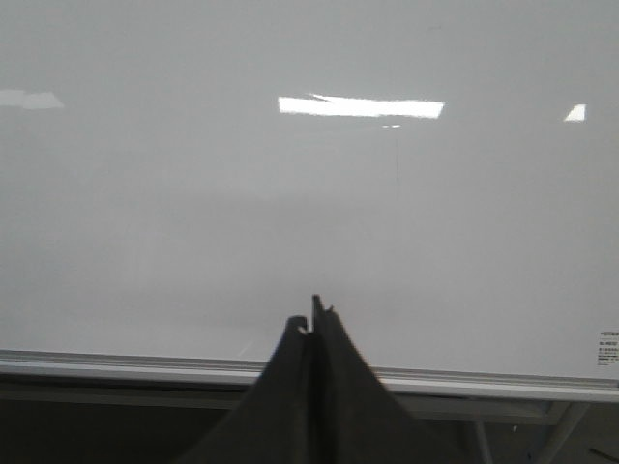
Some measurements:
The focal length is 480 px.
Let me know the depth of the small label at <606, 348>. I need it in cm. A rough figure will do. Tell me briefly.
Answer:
From the viewpoint of this photo, the small label at <606, 348> is 38 cm away.
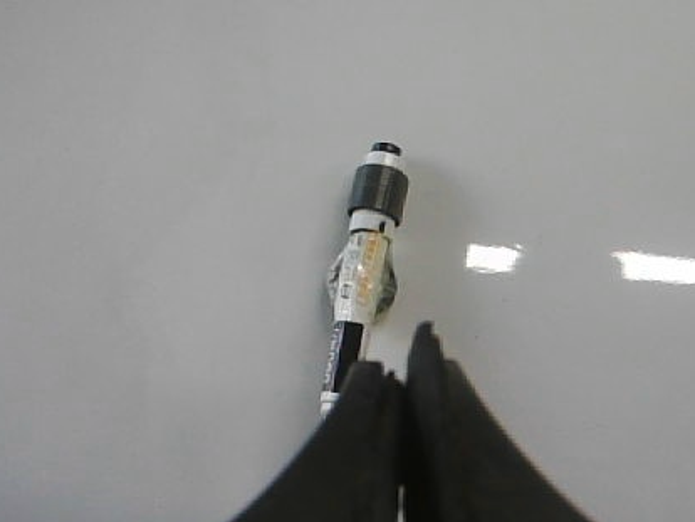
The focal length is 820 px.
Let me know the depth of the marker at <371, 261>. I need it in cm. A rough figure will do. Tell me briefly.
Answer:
From the viewpoint of this photo, the marker at <371, 261> is 34 cm away.
